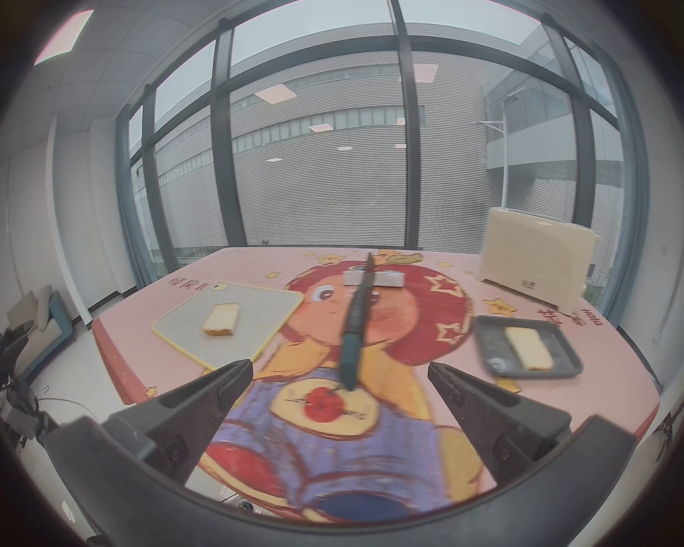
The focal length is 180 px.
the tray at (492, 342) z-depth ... 19.6 cm
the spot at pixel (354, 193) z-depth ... 124.0 cm
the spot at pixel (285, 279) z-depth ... 42.6 cm
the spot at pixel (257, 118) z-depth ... 112.6 cm
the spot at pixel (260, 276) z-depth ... 44.5 cm
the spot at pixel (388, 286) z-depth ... 36.2 cm
